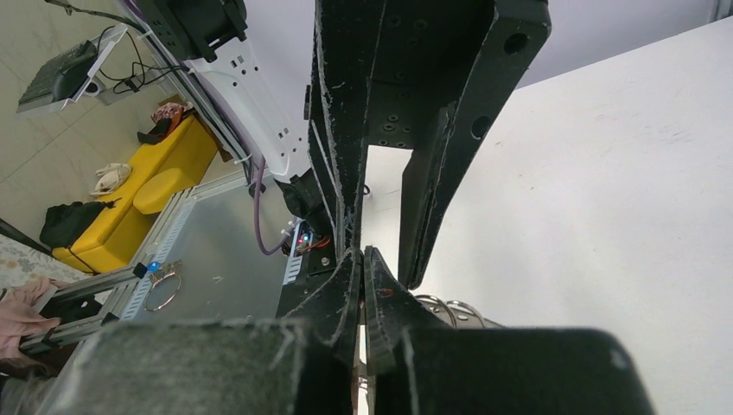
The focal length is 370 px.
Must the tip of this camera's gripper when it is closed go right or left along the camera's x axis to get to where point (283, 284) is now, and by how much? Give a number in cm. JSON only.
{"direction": "left", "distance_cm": 13.6}

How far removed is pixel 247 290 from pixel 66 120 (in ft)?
9.10

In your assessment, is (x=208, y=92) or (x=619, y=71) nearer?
(x=619, y=71)

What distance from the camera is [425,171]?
16.0 centimetres

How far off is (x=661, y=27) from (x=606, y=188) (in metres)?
0.45

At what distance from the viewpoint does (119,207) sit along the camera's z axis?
2.31 metres

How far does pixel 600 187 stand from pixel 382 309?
0.52 m

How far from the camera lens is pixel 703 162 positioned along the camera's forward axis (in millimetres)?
463

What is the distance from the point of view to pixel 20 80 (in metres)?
2.32

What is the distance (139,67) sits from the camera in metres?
0.79

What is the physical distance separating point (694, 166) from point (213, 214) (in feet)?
2.87

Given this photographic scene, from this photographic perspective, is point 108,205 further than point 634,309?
Yes

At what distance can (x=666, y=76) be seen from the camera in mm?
600

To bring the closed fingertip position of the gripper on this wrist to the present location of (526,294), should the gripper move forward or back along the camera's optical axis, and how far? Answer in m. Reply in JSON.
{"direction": "forward", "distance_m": 0.285}

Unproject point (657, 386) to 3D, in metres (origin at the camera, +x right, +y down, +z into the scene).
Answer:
(0.256, 0.155, 0.326)

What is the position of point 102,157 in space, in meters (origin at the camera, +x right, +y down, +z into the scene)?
(-1.958, -0.390, 2.735)

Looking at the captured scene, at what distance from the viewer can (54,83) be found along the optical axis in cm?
68.7

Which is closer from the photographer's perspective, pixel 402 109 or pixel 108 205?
pixel 402 109

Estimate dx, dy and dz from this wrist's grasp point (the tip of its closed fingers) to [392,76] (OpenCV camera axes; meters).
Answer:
(0.012, -0.074, 0.007)

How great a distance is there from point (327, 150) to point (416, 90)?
51 mm

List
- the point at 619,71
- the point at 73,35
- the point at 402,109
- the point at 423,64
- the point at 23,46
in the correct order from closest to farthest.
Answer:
the point at 423,64 < the point at 402,109 < the point at 619,71 < the point at 23,46 < the point at 73,35

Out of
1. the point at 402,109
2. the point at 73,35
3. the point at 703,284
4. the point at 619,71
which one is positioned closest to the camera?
the point at 402,109

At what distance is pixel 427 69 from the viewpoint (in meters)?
0.15

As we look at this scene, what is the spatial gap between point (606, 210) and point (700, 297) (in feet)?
0.46

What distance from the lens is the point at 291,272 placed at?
61.9 cm

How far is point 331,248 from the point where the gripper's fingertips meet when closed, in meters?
0.47

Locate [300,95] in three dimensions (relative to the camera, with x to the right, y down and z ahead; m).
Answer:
(-0.147, -0.254, 0.822)
